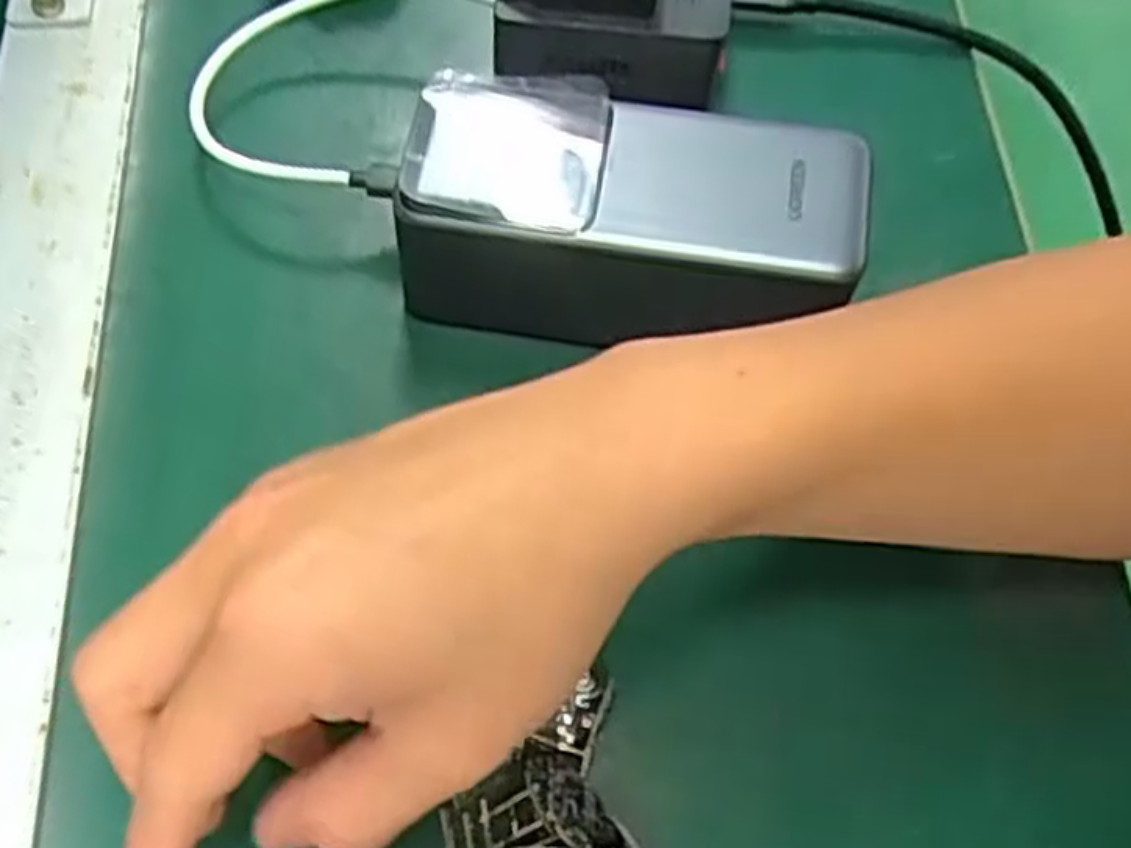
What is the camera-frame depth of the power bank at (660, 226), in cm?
33.2
